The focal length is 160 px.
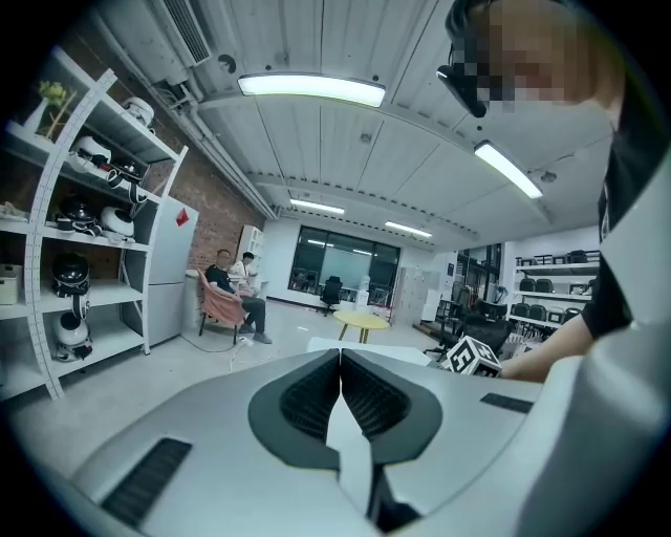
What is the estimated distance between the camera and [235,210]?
3.101m

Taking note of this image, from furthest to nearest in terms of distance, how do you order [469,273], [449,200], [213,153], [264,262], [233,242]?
[469,273]
[264,262]
[233,242]
[449,200]
[213,153]

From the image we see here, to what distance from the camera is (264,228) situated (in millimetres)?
4688

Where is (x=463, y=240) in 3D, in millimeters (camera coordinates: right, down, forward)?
(3653, -851, 3873)

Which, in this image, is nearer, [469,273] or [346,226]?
[346,226]

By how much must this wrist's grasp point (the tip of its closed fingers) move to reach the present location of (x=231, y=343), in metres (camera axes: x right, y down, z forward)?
(-1.437, 0.931, 1.660)

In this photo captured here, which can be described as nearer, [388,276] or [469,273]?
[388,276]

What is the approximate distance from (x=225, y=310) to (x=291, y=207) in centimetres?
366.6

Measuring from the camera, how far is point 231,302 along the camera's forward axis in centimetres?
174.5

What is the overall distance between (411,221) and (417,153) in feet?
7.572

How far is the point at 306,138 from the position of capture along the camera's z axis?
1.886 meters

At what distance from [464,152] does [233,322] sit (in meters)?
3.452

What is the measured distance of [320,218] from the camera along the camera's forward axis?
4.813 m

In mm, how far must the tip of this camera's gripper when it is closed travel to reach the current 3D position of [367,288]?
4853

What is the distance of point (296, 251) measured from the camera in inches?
186.86

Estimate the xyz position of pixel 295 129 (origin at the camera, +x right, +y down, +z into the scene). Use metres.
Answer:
(-0.593, -1.934, 1.719)

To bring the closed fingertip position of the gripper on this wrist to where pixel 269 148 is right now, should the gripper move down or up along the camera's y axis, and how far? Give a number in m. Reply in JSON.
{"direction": "up", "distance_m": 2.075}

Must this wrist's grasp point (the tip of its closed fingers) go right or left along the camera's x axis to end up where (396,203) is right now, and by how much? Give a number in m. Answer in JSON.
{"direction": "right", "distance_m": 1.281}

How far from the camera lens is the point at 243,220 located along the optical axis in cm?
356.1

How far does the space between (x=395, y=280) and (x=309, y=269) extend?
9.045 feet

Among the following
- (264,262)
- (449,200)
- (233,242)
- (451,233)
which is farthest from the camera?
(264,262)

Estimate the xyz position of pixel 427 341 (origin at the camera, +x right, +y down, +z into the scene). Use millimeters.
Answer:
(2168, 1748, 3384)

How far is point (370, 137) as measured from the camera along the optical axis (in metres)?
1.702

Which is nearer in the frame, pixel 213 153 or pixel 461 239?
pixel 213 153

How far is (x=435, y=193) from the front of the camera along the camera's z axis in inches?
97.42

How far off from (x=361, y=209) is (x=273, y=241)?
9.273 feet

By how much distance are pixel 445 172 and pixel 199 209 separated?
3.944 m
